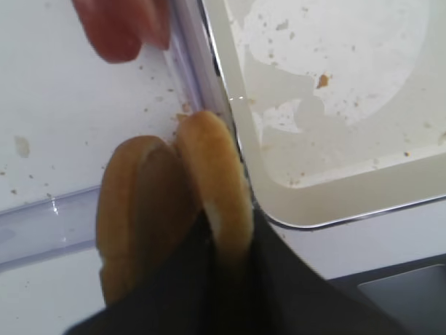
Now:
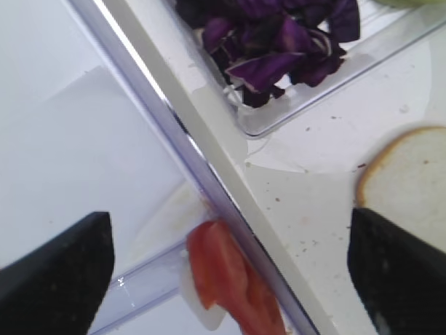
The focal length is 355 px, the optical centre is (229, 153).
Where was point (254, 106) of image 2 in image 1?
out of view
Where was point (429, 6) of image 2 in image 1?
out of view
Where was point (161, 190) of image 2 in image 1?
out of view
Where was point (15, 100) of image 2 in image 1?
out of view
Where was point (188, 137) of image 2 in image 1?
out of view
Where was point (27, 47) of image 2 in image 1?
out of view
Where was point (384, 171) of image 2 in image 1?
out of view
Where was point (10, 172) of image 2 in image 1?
out of view
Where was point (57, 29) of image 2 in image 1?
out of view
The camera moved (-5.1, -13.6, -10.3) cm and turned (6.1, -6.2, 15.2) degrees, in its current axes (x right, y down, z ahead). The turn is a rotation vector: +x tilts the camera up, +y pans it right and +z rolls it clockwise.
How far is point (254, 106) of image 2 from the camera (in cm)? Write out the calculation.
Match in image 1: out of view, so can't triangulate
Depth: about 22.7 cm
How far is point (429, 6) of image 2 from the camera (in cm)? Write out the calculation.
Match in image 1: out of view, so can't triangulate
Depth: about 21.7 cm
